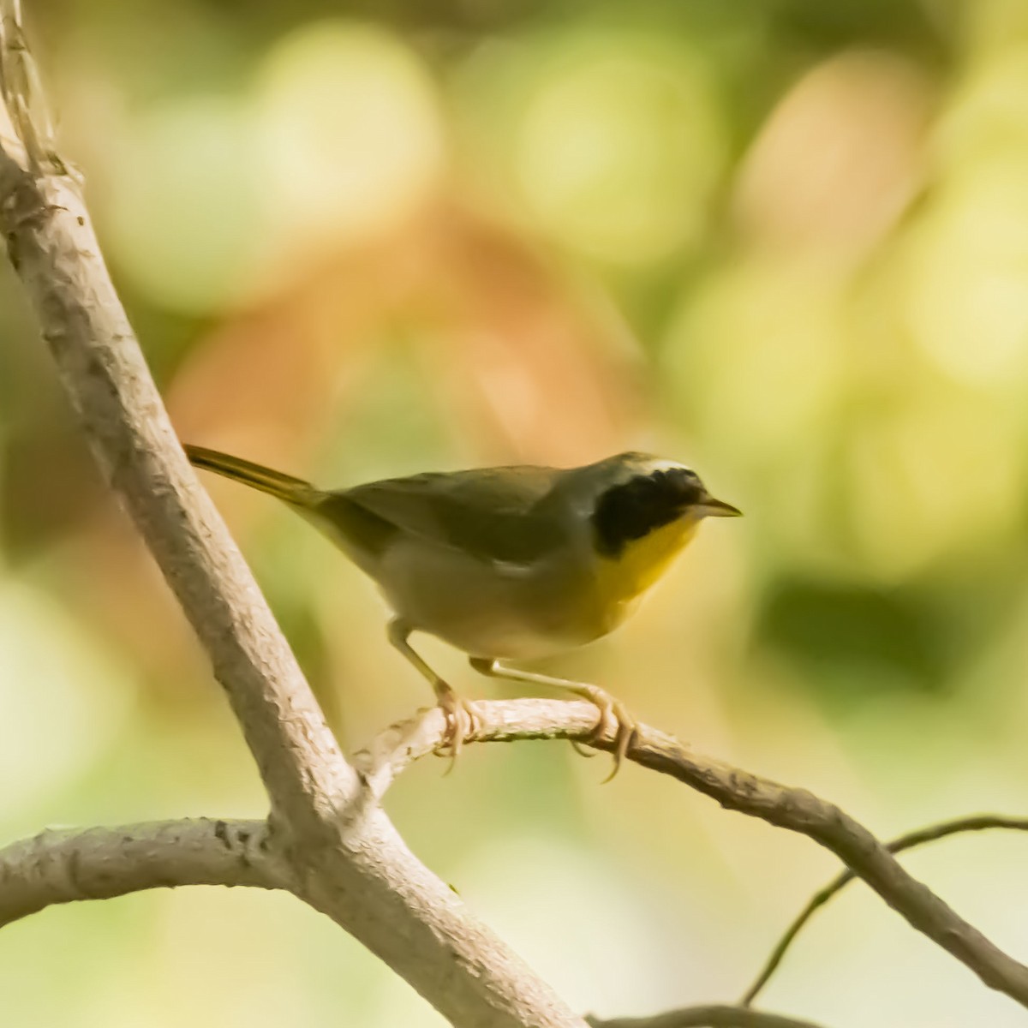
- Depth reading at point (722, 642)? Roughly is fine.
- About 0.41 m.
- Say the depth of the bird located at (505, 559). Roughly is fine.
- About 0.35 m.
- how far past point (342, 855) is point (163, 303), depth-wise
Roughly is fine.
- About 0.12 m.
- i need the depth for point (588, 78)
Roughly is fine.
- About 0.42 m.
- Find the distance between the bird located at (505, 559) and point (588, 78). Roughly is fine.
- About 0.14 m.
